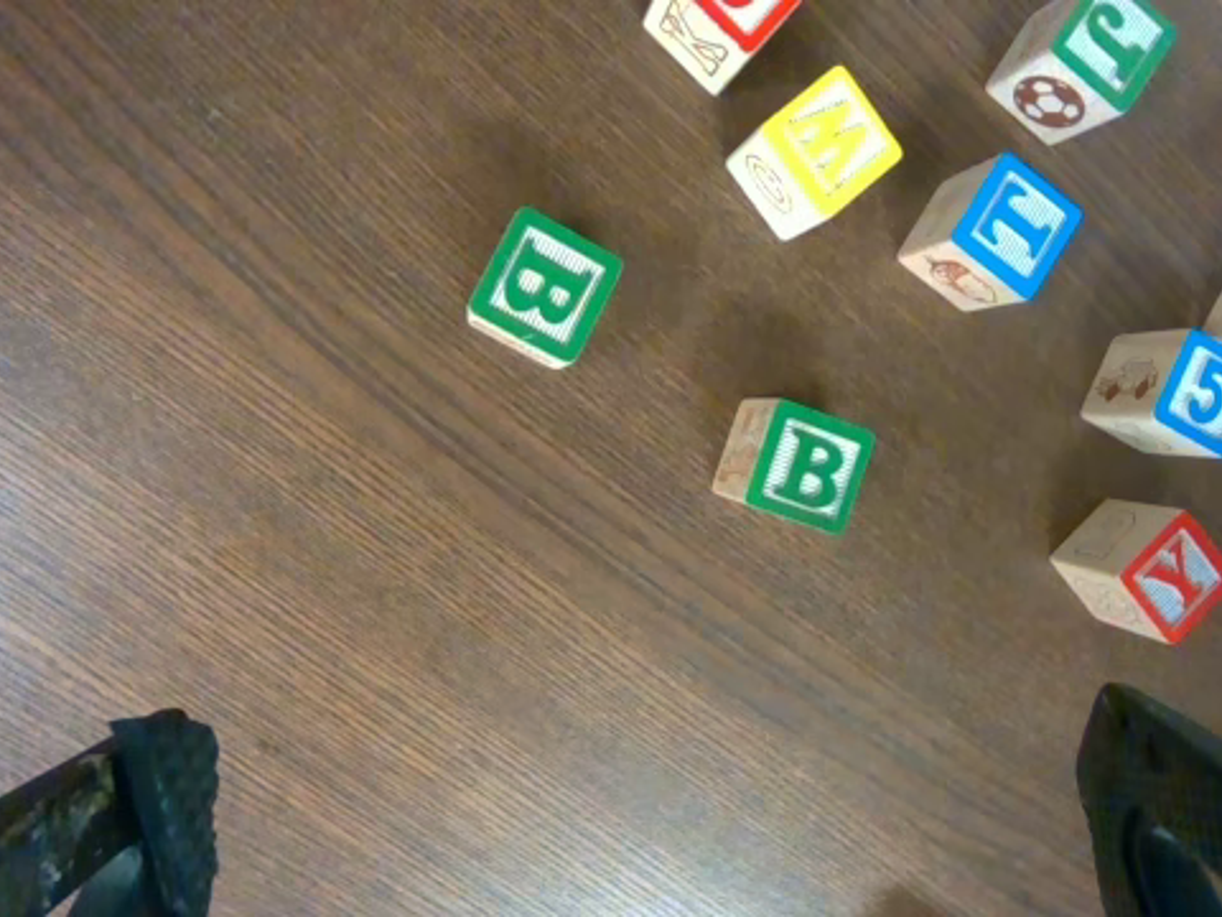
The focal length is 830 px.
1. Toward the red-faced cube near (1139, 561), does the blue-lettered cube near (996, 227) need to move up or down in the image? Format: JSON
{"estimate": "down"}
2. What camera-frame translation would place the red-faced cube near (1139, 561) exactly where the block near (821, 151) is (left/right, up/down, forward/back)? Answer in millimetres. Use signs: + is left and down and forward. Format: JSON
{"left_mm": 100, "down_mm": -111, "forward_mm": -25}
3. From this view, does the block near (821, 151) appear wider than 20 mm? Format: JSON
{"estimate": true}
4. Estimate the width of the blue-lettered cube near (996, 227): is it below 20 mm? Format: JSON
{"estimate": false}
